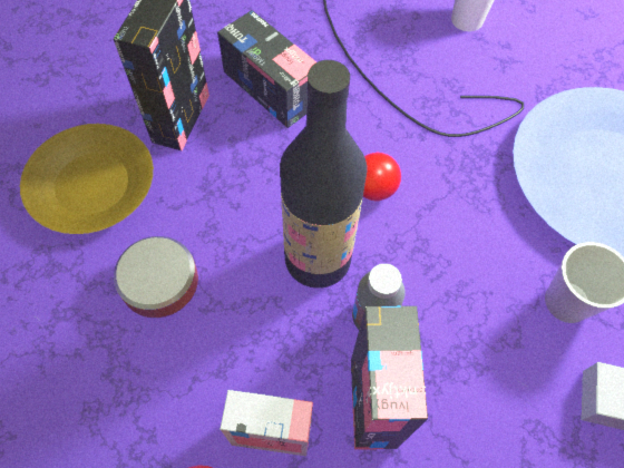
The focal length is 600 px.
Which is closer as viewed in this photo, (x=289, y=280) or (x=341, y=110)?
(x=341, y=110)

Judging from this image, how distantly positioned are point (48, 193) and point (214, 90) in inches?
9.60

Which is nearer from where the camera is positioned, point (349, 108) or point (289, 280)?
point (289, 280)

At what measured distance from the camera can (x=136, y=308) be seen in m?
0.625

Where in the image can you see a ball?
(381, 176)

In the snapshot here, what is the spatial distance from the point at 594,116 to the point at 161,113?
0.545 m

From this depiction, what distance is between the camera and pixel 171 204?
0.714 m

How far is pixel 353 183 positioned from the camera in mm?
501

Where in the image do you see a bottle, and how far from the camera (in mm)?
[378, 291], 556 mm

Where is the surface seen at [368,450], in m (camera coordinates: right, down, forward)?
(0.055, 0.213, 0.592)

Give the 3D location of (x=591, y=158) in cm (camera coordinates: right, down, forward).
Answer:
(35.0, -9.4, 74.9)

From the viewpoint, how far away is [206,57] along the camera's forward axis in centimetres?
81.9

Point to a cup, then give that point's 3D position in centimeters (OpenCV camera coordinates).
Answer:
(591, 281), at (30.4, 5.2, 65.2)

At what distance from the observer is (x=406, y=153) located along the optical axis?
75.3 cm

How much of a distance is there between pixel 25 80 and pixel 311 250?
48.4cm

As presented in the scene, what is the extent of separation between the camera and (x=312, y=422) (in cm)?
60.3

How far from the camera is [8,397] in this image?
610mm

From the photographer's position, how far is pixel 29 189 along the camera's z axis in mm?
701

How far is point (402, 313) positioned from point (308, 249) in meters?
0.136

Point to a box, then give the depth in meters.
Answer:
(266, 422), 0.508 meters
